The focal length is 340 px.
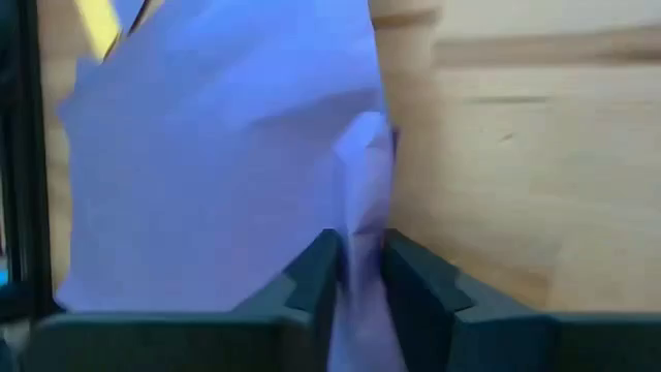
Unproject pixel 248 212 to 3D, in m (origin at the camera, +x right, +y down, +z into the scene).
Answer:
(-0.045, 0.013, 0.180)

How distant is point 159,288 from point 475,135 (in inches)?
8.98

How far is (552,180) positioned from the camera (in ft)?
0.335

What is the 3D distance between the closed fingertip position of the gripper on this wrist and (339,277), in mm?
14

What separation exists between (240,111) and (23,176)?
1.097ft

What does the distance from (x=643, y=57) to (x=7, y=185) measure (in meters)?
0.523

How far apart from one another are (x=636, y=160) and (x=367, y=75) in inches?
3.47

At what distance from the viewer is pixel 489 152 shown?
111mm

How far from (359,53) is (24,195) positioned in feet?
1.364

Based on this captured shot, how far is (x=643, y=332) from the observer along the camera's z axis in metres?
0.034

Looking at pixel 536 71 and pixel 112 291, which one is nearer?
pixel 536 71

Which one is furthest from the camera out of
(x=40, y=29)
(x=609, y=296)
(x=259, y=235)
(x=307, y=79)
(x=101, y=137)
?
(x=40, y=29)

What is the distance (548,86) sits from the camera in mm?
100

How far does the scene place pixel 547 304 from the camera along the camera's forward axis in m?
0.106

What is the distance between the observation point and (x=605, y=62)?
92 millimetres

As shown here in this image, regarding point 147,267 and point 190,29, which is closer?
point 190,29

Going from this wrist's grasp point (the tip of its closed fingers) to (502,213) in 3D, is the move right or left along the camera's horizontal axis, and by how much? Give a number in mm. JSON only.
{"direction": "right", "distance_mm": 46}

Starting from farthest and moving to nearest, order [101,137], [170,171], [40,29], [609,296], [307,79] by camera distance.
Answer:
[40,29] → [101,137] → [170,171] → [307,79] → [609,296]

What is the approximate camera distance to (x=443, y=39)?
11.6 cm

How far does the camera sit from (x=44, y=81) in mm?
334

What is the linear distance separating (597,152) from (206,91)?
0.182 meters

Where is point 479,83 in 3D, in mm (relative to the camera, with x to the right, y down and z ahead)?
(49, -35, 111)

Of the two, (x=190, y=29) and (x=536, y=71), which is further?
(x=190, y=29)

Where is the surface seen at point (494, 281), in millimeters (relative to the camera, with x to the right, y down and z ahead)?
(56, 32, 114)

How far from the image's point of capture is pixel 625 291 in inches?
3.73

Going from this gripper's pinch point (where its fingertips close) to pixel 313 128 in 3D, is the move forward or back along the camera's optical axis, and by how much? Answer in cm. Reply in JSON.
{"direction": "forward", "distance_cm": 4.1}

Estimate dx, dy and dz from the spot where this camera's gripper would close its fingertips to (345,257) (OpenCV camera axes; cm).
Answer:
(-0.6, 0.3, -0.7)
